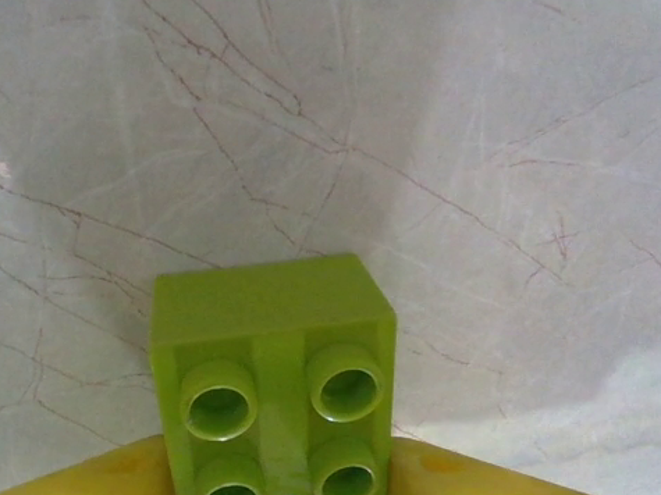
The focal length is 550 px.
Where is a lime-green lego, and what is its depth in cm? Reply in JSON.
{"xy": [272, 355], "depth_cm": 7.2}
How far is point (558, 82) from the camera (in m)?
0.08
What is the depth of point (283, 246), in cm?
8.3
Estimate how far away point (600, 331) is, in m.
0.10
